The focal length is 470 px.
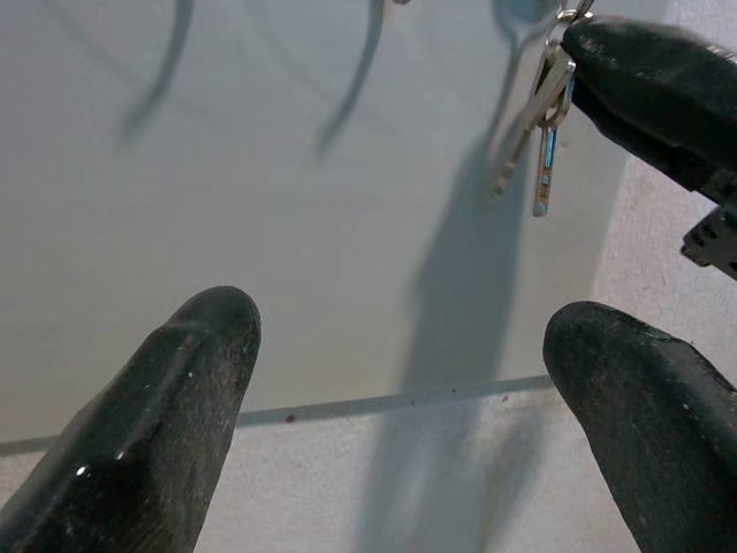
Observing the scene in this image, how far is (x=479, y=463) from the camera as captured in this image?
0.266 m

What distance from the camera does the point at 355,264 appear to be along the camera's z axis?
190 millimetres

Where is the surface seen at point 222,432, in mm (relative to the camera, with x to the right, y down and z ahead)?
(-27, 28, 83)

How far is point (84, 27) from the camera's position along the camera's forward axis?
13.5cm

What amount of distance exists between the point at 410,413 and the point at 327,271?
0.092m

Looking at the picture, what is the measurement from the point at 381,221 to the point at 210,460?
4.94 inches

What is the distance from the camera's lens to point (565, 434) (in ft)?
0.928

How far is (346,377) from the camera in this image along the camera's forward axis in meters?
0.211

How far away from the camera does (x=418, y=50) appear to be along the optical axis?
167 millimetres

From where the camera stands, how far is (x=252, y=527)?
227mm

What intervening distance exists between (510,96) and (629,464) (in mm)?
150

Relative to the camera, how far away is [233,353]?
0.086 meters

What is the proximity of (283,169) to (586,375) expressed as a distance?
122 mm

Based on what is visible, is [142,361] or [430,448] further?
[430,448]

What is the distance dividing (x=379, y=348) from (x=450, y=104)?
107mm

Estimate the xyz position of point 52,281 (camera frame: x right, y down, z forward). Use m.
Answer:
(-0.108, 0.002, 0.156)

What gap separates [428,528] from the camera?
0.272m

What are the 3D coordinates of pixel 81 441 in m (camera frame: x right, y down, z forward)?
(-0.036, 0.020, 0.056)

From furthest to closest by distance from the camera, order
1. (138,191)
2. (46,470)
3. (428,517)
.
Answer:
(428,517), (138,191), (46,470)

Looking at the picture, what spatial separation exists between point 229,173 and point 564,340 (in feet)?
0.398

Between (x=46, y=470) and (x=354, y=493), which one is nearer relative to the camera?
(x=46, y=470)

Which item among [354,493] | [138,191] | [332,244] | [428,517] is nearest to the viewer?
[138,191]
